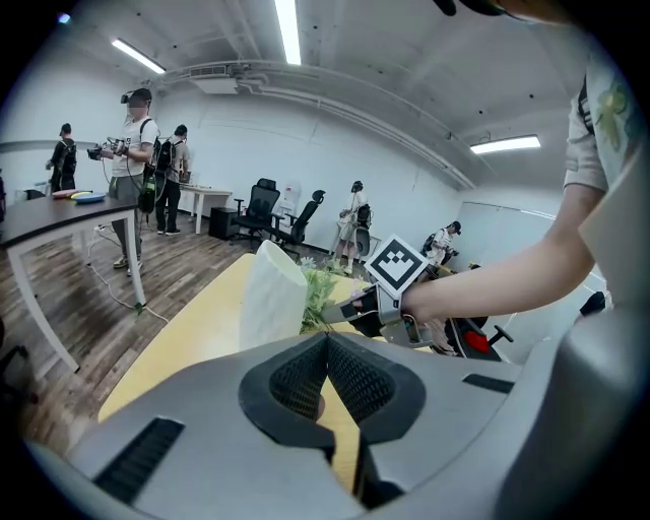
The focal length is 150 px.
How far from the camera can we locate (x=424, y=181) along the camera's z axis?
3.286 metres

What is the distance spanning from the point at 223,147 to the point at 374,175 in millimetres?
3494

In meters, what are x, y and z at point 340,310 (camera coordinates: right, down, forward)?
(0.025, 0.084, 0.238)

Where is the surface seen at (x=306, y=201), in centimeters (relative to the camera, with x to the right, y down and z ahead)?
(-40.7, -123.2, 325.7)

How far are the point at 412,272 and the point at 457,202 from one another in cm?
522.0

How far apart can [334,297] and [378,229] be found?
3.404m

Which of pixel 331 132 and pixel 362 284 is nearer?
pixel 362 284

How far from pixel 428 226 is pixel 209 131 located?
19.527 ft

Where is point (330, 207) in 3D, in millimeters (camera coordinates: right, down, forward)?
(128, -1115, 3338)

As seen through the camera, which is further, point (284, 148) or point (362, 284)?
point (284, 148)

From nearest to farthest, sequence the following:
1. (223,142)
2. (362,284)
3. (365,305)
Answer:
(365,305) < (362,284) < (223,142)

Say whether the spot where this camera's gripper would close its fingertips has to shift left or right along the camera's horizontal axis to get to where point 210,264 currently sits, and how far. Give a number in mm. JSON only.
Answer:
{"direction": "left", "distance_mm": 1451}

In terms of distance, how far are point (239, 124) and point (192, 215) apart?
8.012ft

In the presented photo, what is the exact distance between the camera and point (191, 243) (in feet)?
6.486

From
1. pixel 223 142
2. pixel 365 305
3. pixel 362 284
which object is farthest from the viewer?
pixel 223 142

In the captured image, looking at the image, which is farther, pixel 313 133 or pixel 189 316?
pixel 313 133

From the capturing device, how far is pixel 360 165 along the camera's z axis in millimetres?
3099

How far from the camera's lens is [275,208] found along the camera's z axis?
3050mm

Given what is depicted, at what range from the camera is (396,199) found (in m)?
3.376

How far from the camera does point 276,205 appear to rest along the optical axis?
3.044 metres

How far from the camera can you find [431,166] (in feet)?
10.460

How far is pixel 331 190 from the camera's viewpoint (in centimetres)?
322.5

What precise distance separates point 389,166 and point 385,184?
18.08 inches

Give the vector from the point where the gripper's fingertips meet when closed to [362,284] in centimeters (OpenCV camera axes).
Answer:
(15.3, 6.4, 54.2)

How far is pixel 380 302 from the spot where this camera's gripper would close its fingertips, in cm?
11.3

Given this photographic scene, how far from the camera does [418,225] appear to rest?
360.7cm

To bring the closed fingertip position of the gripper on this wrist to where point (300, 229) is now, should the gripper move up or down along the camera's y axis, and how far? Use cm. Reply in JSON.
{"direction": "up", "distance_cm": 48.3}
